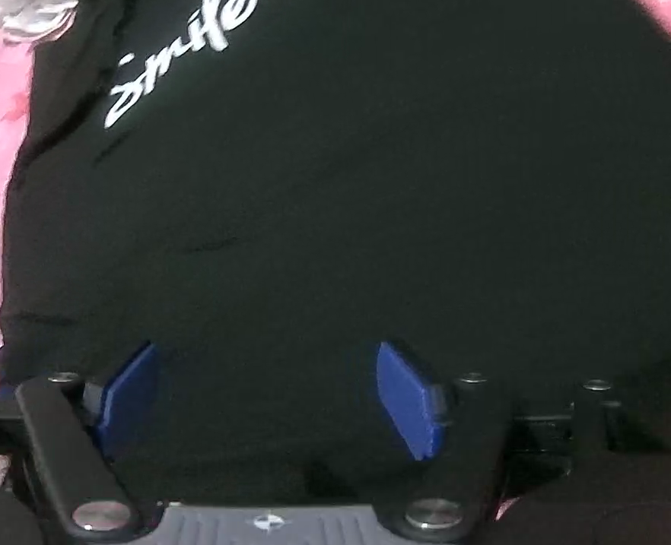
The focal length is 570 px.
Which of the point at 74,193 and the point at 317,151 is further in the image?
the point at 74,193

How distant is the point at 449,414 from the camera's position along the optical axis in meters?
0.090

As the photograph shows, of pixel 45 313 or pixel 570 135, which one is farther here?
pixel 45 313

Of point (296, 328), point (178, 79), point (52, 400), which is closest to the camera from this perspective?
point (52, 400)

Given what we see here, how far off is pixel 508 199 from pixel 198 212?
162 millimetres

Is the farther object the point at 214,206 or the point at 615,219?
the point at 214,206

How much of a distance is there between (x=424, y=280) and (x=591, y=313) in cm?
6.5

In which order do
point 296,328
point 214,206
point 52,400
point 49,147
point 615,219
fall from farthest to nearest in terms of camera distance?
1. point 49,147
2. point 214,206
3. point 296,328
4. point 615,219
5. point 52,400

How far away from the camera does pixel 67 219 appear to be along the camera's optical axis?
359mm

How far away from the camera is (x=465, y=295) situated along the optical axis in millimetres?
204

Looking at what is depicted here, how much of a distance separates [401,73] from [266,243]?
0.102m

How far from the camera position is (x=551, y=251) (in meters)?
0.191

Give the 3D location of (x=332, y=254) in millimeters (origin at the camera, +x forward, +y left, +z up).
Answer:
(242, 1, 8)

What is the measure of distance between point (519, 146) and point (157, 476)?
21.3cm

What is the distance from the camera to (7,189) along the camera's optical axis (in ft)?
1.390

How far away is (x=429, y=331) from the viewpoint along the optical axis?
0.677ft

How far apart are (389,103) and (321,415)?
0.140 m

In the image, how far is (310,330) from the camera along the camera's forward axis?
0.768 ft

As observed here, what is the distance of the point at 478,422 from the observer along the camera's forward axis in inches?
3.35

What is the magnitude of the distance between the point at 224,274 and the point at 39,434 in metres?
0.198

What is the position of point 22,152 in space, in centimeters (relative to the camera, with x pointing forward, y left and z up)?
(42.7, 26.6, 10.0)

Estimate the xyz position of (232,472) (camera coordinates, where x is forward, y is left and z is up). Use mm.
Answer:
(228, 42, -85)

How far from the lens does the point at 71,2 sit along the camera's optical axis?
55.1cm
